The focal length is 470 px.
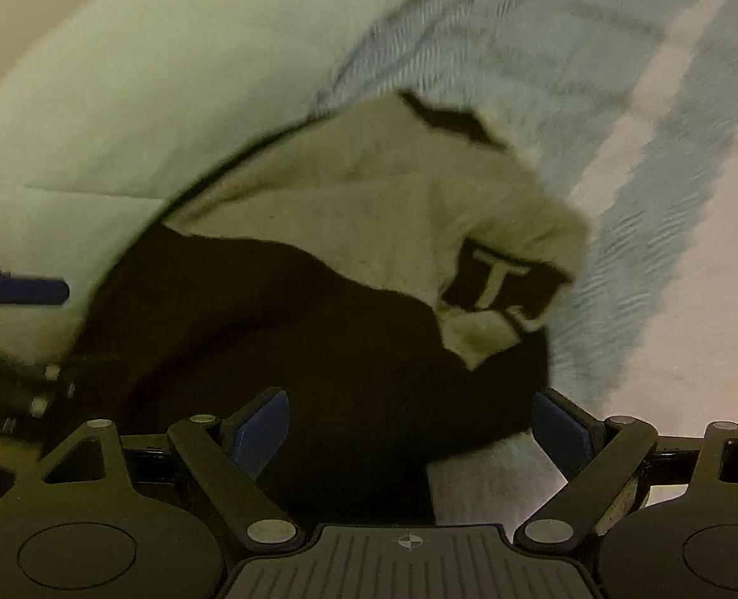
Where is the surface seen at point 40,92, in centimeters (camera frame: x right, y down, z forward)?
(-29.3, -17.6, 31.4)

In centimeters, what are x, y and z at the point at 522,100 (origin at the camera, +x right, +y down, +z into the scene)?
(12.7, -16.6, 35.8)

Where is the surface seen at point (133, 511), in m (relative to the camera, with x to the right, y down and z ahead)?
(-0.035, 0.032, 0.059)

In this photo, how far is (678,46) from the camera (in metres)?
0.330

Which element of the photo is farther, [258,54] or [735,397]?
[258,54]

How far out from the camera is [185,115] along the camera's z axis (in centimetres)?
39.3

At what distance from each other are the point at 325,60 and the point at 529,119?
0.777 ft

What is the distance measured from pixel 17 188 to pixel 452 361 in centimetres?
38.0

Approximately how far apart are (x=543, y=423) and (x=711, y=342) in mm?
175

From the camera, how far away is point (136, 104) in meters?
0.364

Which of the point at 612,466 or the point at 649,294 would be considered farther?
the point at 649,294

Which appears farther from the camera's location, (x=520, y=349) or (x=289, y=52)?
(x=289, y=52)

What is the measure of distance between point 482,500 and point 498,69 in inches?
14.06

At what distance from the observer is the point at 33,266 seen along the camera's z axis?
0.344m

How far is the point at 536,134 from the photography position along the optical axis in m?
0.335

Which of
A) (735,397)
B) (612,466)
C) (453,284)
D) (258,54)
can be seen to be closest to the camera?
(612,466)

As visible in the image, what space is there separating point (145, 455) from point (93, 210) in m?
0.360

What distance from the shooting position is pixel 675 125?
0.291 meters

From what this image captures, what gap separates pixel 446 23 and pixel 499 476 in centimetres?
44.1

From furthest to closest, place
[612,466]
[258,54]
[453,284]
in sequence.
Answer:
[258,54] > [453,284] > [612,466]

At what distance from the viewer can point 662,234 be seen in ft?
0.845

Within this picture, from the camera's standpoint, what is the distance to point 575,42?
0.372 metres

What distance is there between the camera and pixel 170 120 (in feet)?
1.269
